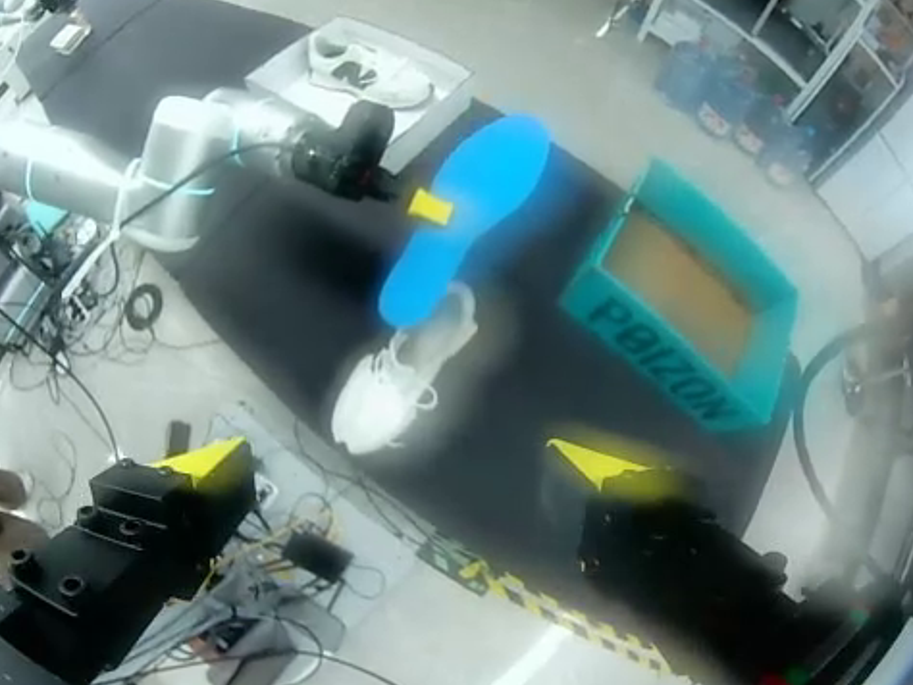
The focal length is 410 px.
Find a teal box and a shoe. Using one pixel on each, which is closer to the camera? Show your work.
Teal box: pixel (738, 399), depth ≈ 43.9 cm
Shoe: pixel (388, 389), depth ≈ 51.8 cm
Depths: 43.9 < 51.8
Answer: teal box
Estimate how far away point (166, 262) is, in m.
0.689
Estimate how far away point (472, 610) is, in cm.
106.4
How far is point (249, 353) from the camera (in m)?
0.631
